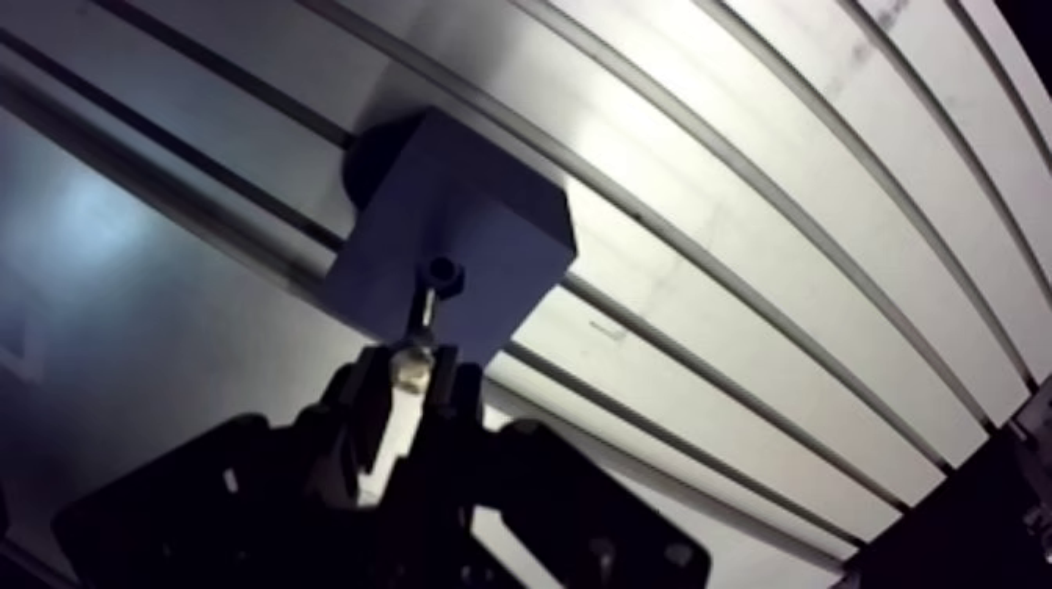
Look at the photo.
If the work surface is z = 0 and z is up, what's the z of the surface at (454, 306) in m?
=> 0.071 m
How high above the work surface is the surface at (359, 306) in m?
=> 0.071 m
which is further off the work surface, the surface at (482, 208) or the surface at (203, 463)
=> the surface at (203, 463)
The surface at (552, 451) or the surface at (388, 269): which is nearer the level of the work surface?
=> the surface at (388, 269)
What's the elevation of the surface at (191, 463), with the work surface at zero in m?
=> 0.188 m
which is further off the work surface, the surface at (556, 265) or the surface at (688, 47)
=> the surface at (556, 265)
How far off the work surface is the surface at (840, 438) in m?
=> 0.000 m
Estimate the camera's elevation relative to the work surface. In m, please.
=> 0.268 m
